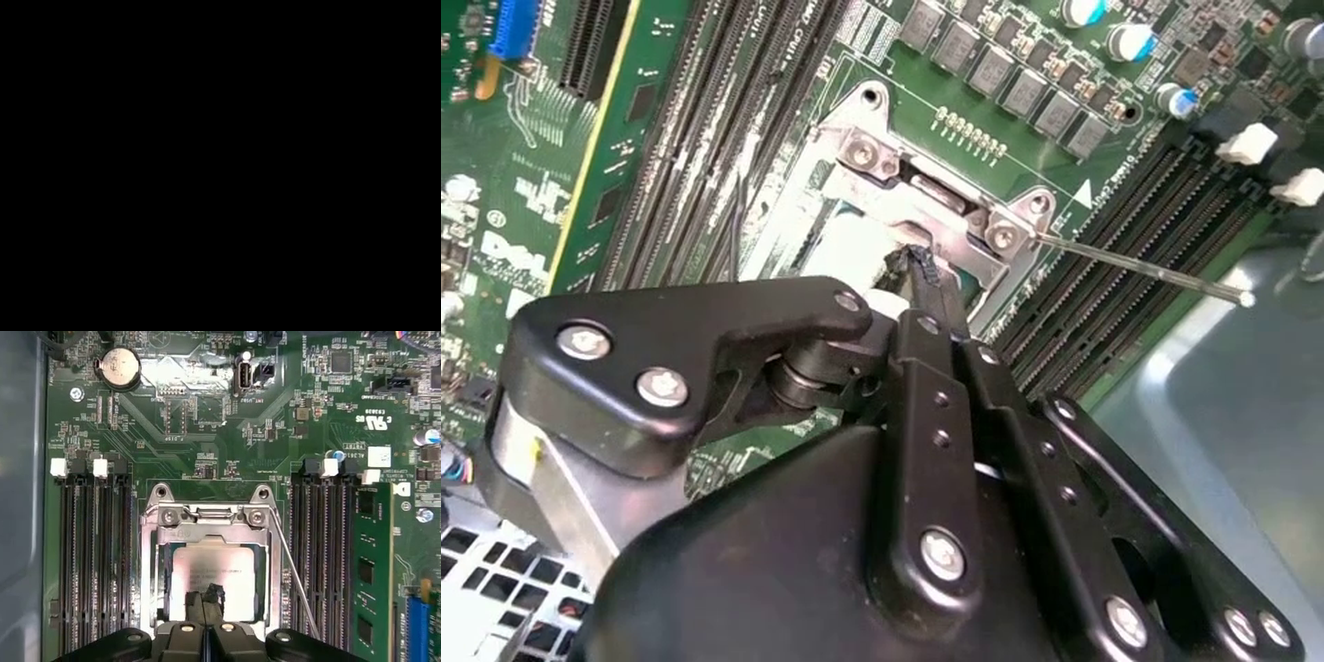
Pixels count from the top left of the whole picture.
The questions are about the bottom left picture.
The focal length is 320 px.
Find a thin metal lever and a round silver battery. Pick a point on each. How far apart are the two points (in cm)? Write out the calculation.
Thin metal lever: at (297, 581), depth ≈ 17.4 cm
Round silver battery: at (120, 367), depth ≈ 16.8 cm
Gap in the image plane ≈ 15.0 cm
Depth gap = 17.4 - 16.8 = 0.6 cm
Total distance = √(gap in the image plane² + depth gap²) = √(15.0² + 0.6²) = 15.0 cm
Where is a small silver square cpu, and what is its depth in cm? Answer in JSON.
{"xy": [217, 564], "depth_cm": 16.7}
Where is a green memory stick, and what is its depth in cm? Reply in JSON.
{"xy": [370, 574], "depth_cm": 15.6}
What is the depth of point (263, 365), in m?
0.168
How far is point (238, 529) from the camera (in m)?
0.168
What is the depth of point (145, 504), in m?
0.173
